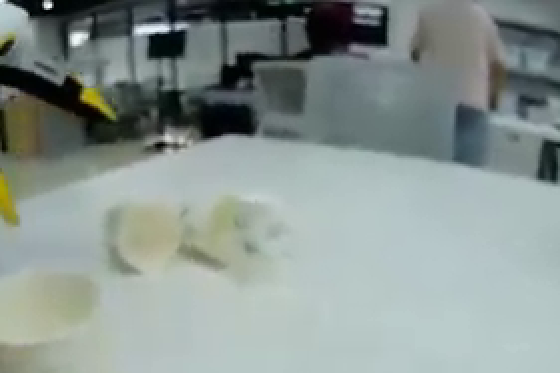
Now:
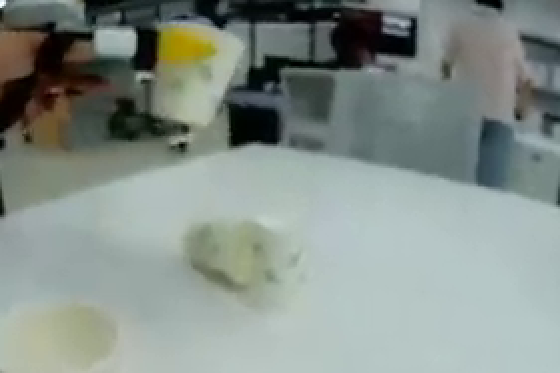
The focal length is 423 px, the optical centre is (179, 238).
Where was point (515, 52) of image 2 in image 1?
[488, 37]
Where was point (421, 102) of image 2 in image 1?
[395, 89]
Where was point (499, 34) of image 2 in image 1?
[471, 20]
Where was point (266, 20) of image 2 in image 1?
[236, 19]
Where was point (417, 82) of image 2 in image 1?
[390, 70]
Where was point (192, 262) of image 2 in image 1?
[173, 244]
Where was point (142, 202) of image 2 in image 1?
[120, 193]
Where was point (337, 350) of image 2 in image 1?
[325, 319]
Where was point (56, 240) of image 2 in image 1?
[35, 232]
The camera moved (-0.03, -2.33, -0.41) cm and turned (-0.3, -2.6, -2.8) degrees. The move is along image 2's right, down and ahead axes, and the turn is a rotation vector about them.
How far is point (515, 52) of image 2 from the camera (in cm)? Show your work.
Same point in image 1: (488, 37)
Lens distortion: too large to triangulate
Estimated depth ≈ 159.8 cm
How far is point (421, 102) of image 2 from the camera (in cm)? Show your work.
Same point in image 1: (395, 89)
Lens distortion: too large to triangulate
Estimated depth ≈ 96.5 cm
